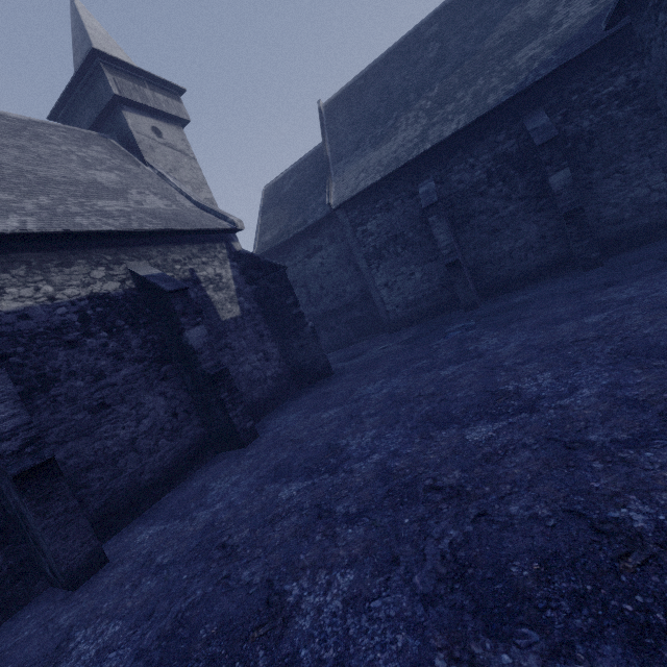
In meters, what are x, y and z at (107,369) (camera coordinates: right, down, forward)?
(-5.57, 0.89, 8.23)

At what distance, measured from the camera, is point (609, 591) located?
7.84 ft

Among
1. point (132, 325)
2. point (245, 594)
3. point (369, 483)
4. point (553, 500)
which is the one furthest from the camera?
point (132, 325)

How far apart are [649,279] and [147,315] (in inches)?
522

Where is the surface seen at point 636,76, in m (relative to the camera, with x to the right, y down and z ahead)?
(9.95, -8.44, 10.96)

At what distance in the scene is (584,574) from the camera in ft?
8.41

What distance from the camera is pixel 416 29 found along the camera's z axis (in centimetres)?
1622

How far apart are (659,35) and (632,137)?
3087mm

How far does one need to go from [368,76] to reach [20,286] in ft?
60.0

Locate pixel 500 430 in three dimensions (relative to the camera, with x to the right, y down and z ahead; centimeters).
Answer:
(244, 142, 486)

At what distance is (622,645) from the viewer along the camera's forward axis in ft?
6.84

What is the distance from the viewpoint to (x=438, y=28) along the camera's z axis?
50.5 feet

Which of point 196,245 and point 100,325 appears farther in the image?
point 196,245

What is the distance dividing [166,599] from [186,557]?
80cm

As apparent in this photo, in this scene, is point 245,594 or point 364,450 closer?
point 245,594

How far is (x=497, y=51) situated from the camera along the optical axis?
13297 mm

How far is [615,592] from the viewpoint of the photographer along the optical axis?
2.37 meters

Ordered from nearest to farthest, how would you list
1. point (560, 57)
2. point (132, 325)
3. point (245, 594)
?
point (245, 594), point (132, 325), point (560, 57)

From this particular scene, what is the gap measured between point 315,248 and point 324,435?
13.1 m

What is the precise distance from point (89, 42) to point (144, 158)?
5893 mm

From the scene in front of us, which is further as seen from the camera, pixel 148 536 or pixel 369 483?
pixel 148 536

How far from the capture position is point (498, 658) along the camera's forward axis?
7.52 feet

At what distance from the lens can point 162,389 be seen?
9.16 m
